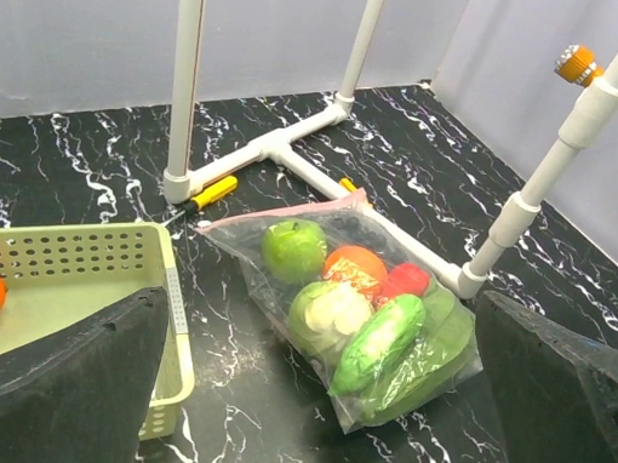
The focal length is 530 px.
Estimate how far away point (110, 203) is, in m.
0.671
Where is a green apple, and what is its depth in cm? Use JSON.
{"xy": [296, 247], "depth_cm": 60.2}
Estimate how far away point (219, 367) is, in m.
0.548
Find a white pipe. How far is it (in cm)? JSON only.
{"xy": [195, 13], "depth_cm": 51.9}
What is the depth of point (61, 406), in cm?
9.3
